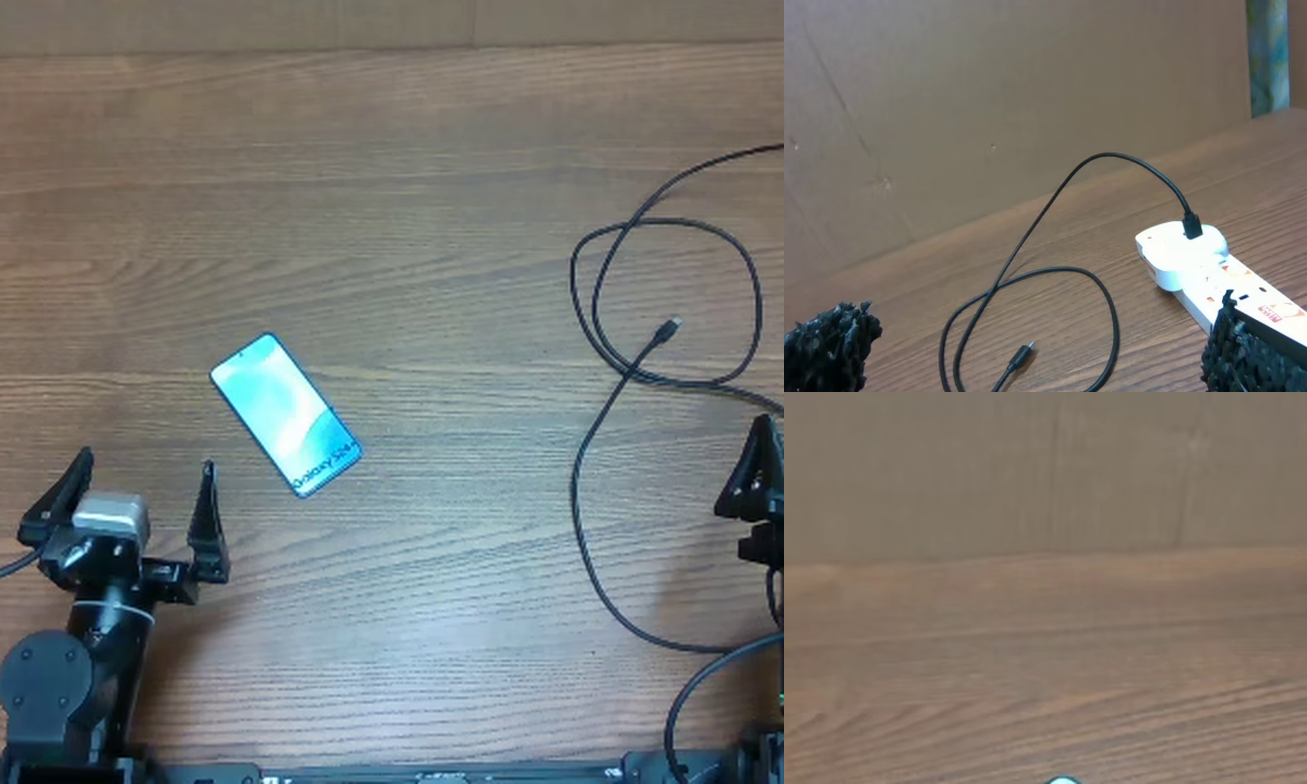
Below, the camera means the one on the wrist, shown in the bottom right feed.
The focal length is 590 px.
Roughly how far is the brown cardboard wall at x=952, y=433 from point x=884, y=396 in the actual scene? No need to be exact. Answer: 7 cm
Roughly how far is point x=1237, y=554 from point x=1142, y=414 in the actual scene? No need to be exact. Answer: 18 cm
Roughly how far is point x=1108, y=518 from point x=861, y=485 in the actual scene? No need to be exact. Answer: 26 cm
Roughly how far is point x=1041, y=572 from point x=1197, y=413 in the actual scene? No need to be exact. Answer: 22 cm
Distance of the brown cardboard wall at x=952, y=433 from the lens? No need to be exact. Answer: 57 cm
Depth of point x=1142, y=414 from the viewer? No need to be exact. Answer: 61 cm
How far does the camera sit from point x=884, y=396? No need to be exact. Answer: 55 cm
